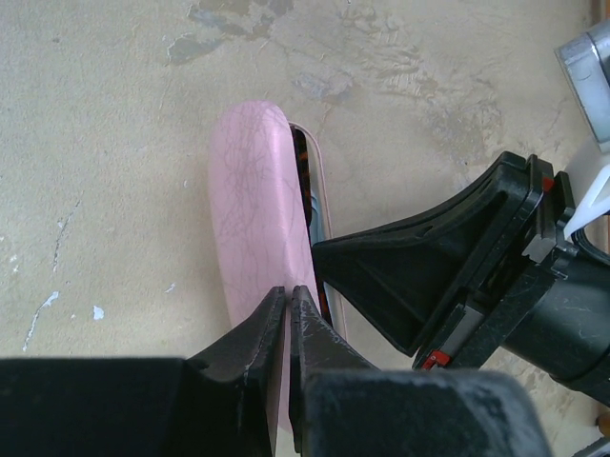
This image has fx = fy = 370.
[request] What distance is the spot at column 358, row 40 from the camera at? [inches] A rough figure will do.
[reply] The camera is 10 in from the spot at column 358, row 40.
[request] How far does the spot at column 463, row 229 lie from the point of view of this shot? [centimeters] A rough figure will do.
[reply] 16 cm or so.
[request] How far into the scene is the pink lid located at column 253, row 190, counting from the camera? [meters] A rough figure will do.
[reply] About 0.16 m from the camera.
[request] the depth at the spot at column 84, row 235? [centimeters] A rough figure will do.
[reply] It's about 19 cm away.
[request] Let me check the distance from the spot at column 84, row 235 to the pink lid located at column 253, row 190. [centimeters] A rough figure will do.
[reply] 10 cm or so.
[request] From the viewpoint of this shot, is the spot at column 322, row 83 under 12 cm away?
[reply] Nope
